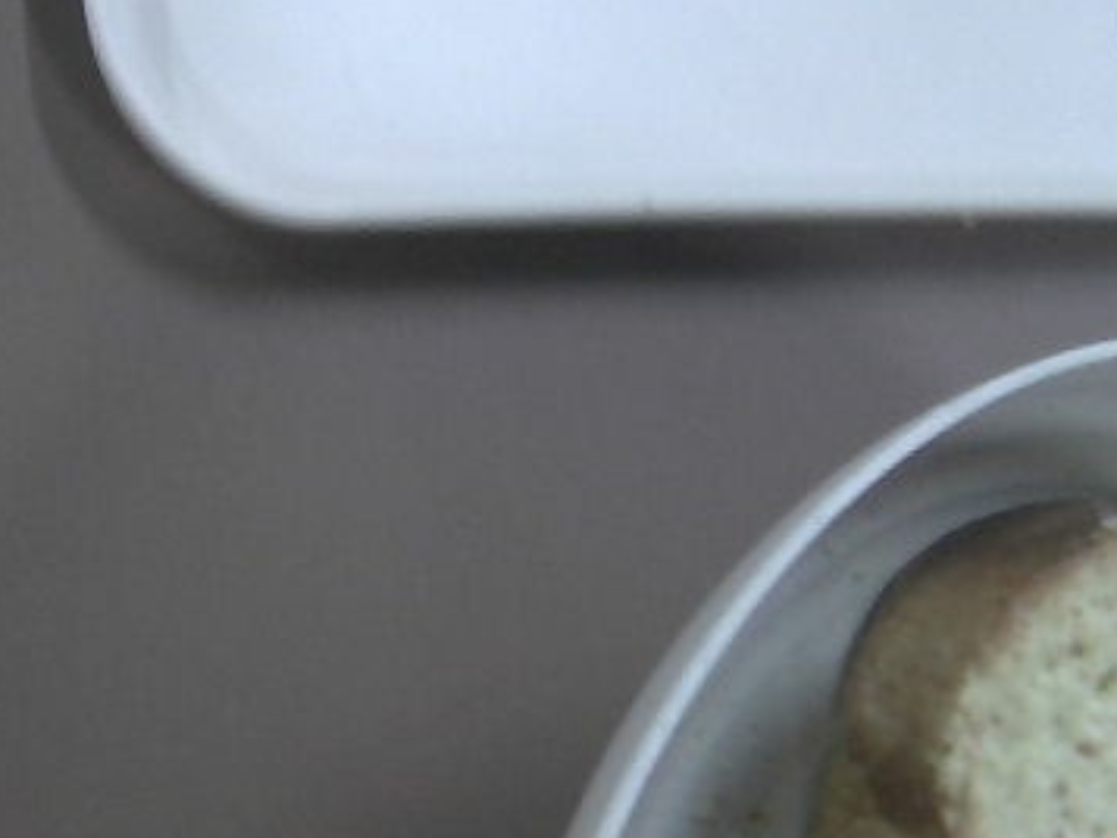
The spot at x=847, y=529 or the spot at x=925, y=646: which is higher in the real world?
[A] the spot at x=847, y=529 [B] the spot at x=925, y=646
B
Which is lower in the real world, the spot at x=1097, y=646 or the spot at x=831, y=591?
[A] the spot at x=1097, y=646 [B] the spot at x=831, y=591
B
